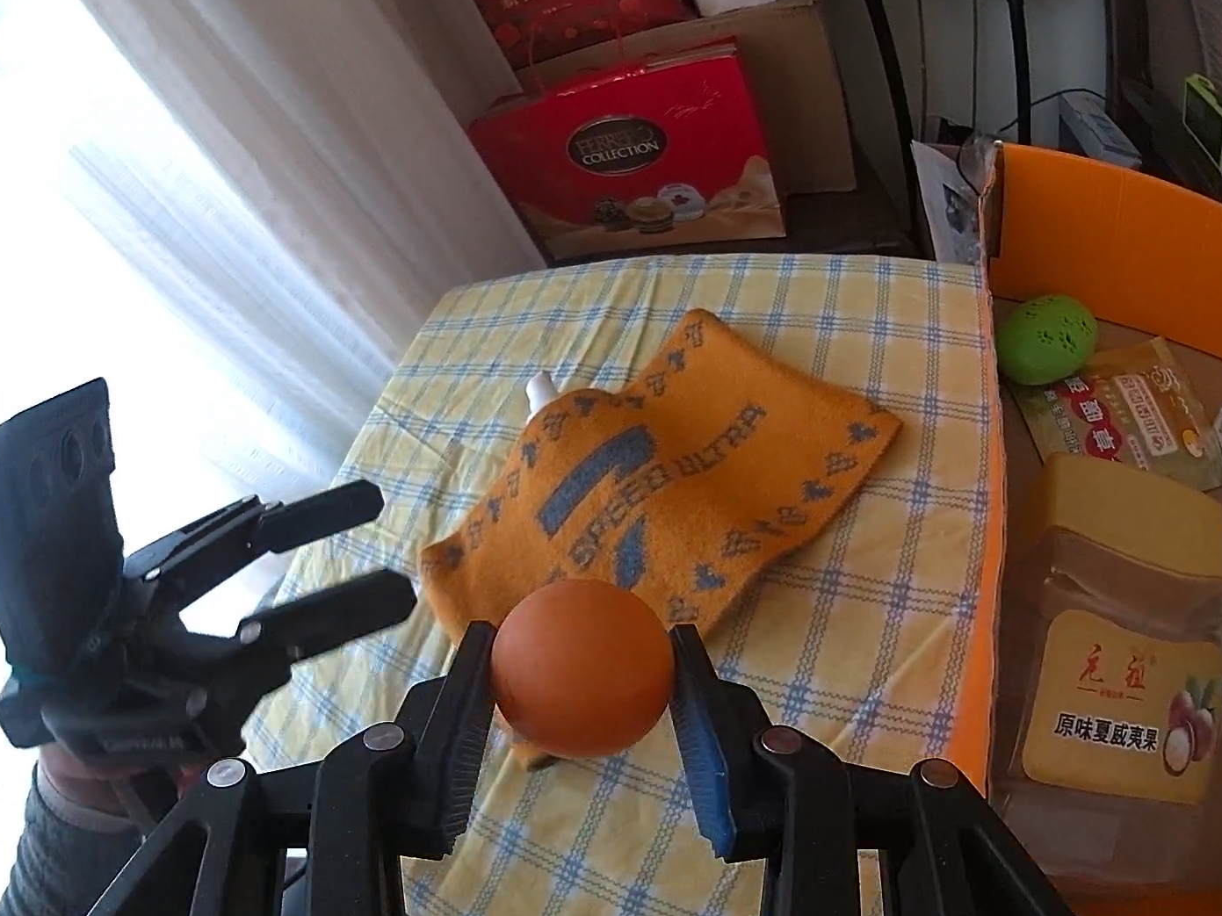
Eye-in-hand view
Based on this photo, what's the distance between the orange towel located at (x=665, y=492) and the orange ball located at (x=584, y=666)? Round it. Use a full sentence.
The distance separating the orange towel located at (x=665, y=492) and the orange ball located at (x=584, y=666) is roughly 12cm.
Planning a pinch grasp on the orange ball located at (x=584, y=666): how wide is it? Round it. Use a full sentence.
To fit around the orange ball located at (x=584, y=666), the fingers should spread 3cm.
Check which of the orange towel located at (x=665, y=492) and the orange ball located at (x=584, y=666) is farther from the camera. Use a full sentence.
When the orange towel located at (x=665, y=492) and the orange ball located at (x=584, y=666) are compared by camera distance, the farther is the orange towel.
